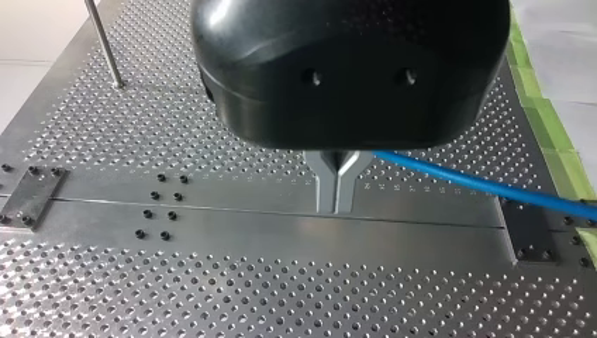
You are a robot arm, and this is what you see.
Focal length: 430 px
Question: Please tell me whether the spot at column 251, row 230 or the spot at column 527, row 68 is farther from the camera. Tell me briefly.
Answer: The spot at column 527, row 68 is farther.

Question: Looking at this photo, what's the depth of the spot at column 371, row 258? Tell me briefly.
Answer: 50.4 cm or so.

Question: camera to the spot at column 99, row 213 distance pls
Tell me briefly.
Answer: 53.7 cm or so.

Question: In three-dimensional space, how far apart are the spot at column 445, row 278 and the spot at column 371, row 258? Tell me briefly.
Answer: Just about 8.6 cm.

